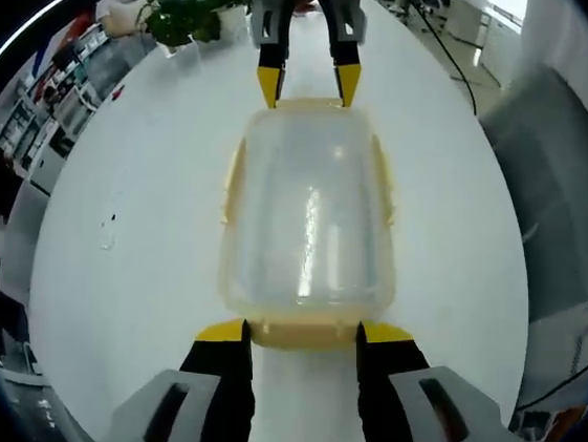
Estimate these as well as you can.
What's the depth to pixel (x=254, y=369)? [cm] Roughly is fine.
roughly 17cm

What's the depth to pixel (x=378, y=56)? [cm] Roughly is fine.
roughly 33cm

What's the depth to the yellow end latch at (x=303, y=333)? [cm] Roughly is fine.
roughly 11cm

